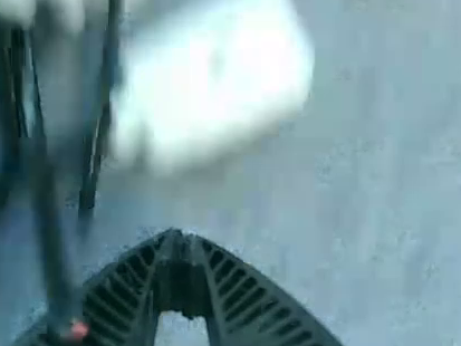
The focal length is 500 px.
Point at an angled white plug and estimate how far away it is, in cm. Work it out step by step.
Pixel: (221, 71)
Edges: (170, 19), (240, 145)
Size in pixels = √((240 − 170)² + (145 − 19)²) = 144 px
True size ≈ 6.2 cm
Depth = focal length × true size ÷ size in pixels = 500 × 6.2 ÷ 144 = 21.5 cm
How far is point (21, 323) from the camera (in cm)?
15.9
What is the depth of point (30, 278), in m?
0.166
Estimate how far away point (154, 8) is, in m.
0.212
